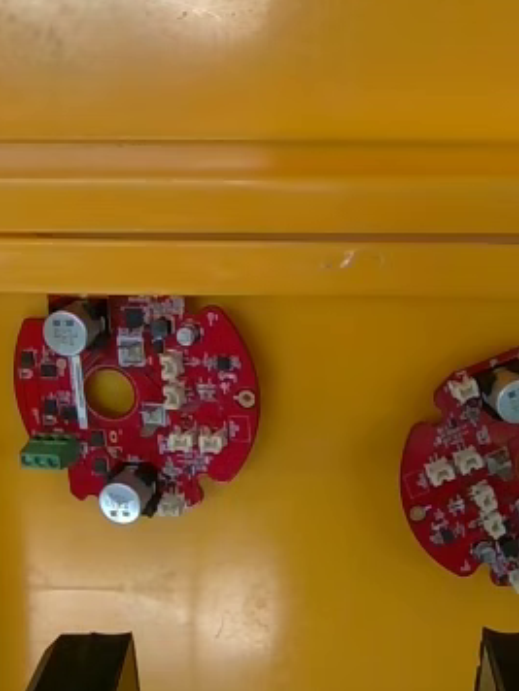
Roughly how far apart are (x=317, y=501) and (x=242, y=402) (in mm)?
55

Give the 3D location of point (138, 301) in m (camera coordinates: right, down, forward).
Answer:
(-0.041, -0.015, 0.264)

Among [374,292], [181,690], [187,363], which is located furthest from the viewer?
[181,690]

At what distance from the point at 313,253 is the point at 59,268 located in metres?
0.068

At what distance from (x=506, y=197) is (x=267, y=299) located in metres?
0.102

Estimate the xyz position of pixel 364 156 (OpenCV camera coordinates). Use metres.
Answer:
(0.033, -0.060, 0.236)

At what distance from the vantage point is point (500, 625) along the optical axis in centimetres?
30.9

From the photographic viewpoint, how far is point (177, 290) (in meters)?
0.206

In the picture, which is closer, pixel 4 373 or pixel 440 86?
pixel 440 86

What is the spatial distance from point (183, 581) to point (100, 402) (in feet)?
0.269

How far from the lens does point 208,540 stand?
0.994 ft

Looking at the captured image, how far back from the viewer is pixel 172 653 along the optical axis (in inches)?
12.64

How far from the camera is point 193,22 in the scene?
0.796 ft

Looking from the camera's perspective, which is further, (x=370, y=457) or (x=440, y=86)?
(x=370, y=457)

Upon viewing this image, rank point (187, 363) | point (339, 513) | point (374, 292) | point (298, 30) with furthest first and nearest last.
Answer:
point (339, 513)
point (187, 363)
point (298, 30)
point (374, 292)

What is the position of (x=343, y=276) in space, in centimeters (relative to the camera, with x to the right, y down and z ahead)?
(2.2, -1.8, 20.1)

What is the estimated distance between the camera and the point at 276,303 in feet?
0.890

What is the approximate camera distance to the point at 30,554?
1.017 ft

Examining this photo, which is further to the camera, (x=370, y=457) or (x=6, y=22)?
(x=370, y=457)

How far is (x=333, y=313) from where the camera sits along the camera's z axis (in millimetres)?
271

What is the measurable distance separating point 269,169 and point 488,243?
0.208 ft

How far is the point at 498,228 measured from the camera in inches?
7.66

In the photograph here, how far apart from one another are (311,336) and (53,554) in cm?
13.5
